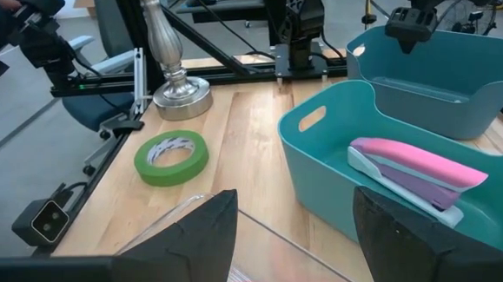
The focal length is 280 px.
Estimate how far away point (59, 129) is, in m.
2.236
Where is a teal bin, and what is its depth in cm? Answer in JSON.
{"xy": [446, 86], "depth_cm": 57.3}
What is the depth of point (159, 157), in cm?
50.0
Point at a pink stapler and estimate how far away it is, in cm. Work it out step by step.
Position in the image: (428, 179)
Edge pixels: (364, 138), (459, 195)
Apparent size = √((459 - 364)² + (195 - 138)²) = 111 px
Real size ≈ 14.0 cm
Depth = focal length · real size / apparent size = 280 · 14.0 / 111 = 35.3 cm
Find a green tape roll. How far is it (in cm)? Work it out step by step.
Position in the image: (174, 174)
Edge pixels: (137, 170), (206, 147)
Apparent size = √((206 - 137)² + (170 - 147)²) = 73 px
Real size ≈ 11.4 cm
Depth = focal length · real size / apparent size = 280 · 11.4 / 73 = 43.7 cm
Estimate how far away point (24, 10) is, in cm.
56.9
